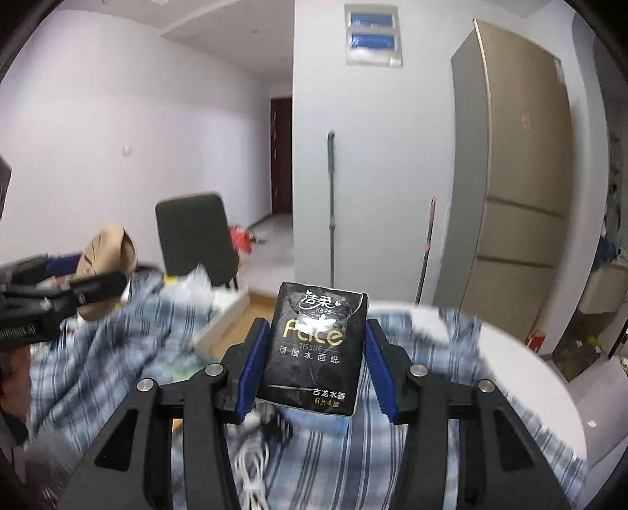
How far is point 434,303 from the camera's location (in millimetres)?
1436

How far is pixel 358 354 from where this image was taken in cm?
10.5

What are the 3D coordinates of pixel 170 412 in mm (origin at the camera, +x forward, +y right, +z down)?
(61, -49, 53)

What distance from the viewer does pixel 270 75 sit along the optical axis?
290.8cm

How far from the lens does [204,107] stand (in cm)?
204.7

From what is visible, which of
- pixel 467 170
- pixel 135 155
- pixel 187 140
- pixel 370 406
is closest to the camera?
pixel 370 406

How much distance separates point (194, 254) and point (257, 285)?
1036mm

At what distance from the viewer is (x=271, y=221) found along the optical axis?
13.238 feet

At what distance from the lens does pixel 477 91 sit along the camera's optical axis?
64.6 cm

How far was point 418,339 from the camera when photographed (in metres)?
0.364

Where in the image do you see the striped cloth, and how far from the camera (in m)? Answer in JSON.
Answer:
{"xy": [392, 451], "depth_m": 0.207}

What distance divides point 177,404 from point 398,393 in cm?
7.5

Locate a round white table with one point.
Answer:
(550, 392)

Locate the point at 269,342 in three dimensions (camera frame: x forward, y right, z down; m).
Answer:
(0.109, -0.020, 0.038)

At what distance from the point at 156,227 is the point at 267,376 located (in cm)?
218.3

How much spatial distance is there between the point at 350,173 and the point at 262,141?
2.890 meters

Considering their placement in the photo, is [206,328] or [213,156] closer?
[206,328]

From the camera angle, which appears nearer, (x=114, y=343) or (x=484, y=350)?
(x=114, y=343)

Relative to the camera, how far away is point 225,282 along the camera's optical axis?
1.294 m
